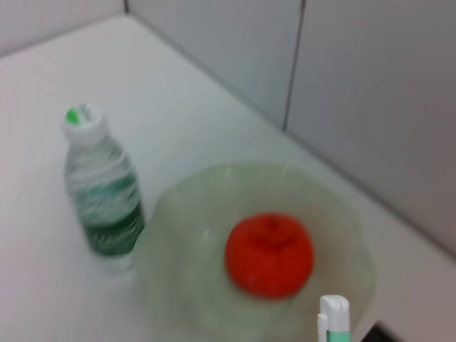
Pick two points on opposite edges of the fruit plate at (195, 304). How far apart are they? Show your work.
Real span ~ 21.8 cm
Edge pixels: (134, 252), (369, 252)
Apparent span = 369 - 134 = 235 px
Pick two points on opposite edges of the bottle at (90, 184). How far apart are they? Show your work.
Real span ~ 5.8 cm
Edge pixels: (68, 194), (132, 168)
Apparent span = sqrt((132 - 68)**2 + (194 - 168)**2) = 69 px
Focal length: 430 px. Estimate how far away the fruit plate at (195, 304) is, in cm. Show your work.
Distance from the camera = focal length * real span / apparent span = 430 * 21.8 / 235 = 39.9 cm
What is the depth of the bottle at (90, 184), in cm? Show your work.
Distance from the camera = focal length * real span / apparent span = 430 * 5.8 / 69 = 36.1 cm
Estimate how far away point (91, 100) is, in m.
0.628
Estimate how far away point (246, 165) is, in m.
0.469
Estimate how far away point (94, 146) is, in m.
0.338
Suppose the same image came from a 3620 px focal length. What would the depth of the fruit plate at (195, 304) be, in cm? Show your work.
Distance from the camera = focal length * real span / apparent span = 3620 * 21.8 / 235 = 335.8 cm
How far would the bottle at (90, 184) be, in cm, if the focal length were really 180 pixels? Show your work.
Distance from the camera = focal length * real span / apparent span = 180 * 5.8 / 69 = 15.1 cm
